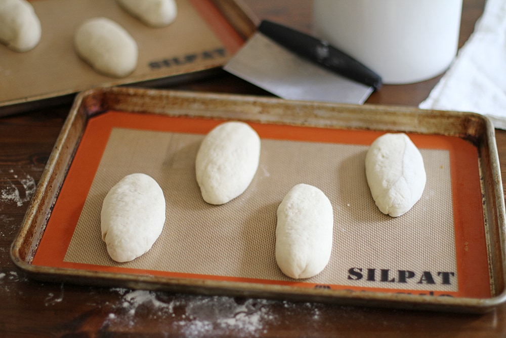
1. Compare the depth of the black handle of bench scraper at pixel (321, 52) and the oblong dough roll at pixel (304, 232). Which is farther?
black handle of bench scraper
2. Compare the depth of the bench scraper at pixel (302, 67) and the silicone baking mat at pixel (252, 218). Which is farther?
bench scraper
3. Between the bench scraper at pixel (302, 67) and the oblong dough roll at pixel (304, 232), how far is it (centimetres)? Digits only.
25.4
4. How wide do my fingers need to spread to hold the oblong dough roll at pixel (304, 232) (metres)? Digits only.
0.051
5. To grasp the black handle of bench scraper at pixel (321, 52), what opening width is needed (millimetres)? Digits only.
25
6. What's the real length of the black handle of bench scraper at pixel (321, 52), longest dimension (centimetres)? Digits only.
15.7
